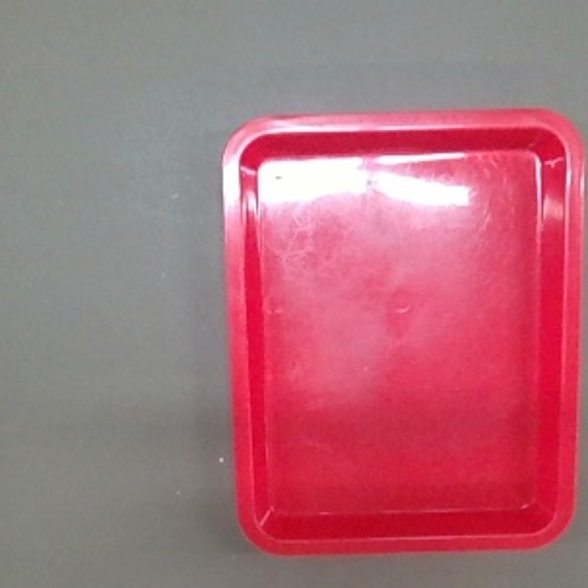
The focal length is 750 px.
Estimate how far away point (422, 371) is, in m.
0.59
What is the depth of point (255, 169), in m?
0.56
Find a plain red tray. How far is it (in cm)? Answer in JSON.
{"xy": [406, 247], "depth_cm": 57.9}
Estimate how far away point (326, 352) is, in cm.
59.2
